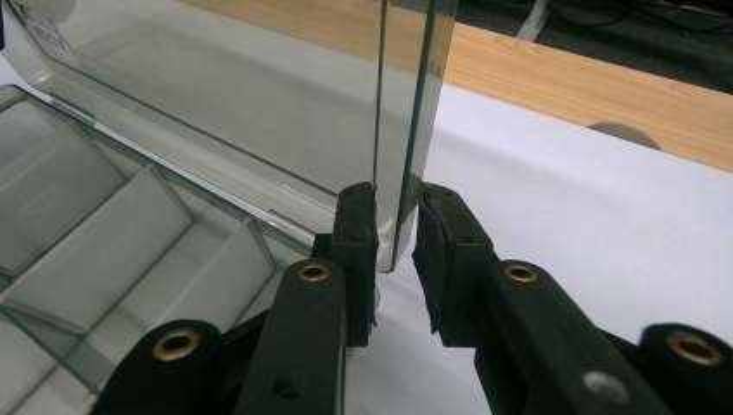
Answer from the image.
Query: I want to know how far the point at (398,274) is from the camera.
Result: 162 mm
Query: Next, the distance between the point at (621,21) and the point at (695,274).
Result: 1735 mm
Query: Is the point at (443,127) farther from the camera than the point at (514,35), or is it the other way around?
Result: the point at (514,35)
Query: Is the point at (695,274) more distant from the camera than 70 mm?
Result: yes
